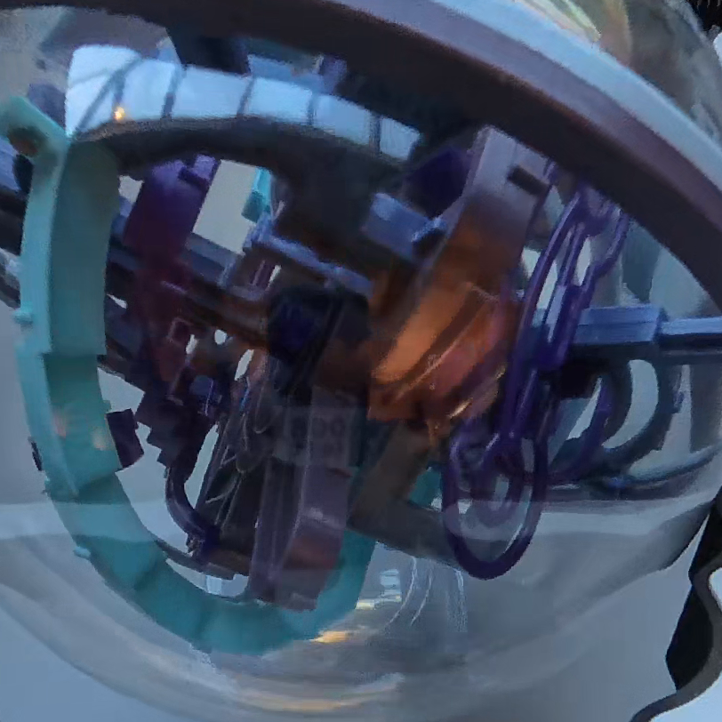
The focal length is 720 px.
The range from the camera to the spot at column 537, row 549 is 100 millimeters.
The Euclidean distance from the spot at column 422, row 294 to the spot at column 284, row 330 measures 17 millimeters.
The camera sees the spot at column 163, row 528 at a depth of 96 millimeters.
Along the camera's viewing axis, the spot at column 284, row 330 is 90 millimeters out.
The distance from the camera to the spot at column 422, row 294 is 88 millimeters.
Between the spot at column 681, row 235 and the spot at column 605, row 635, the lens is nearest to the spot at column 681, row 235.
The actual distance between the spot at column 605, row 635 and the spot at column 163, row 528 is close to 206 millimeters.
